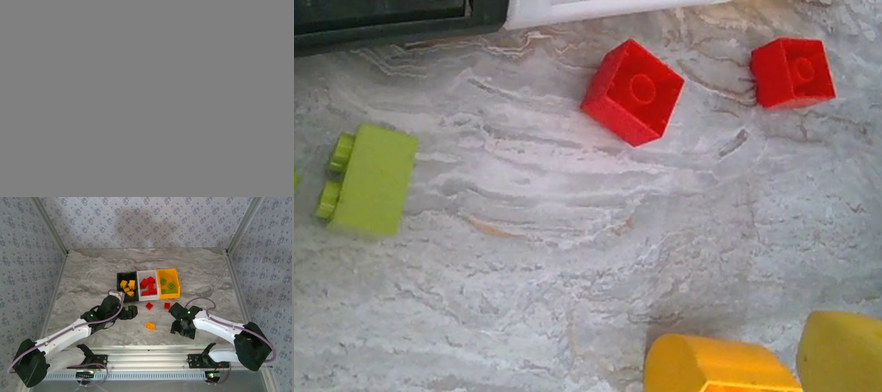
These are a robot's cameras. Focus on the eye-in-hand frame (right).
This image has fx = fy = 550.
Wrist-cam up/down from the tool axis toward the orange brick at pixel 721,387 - down
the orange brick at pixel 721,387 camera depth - 20.1 cm
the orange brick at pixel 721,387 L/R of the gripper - right
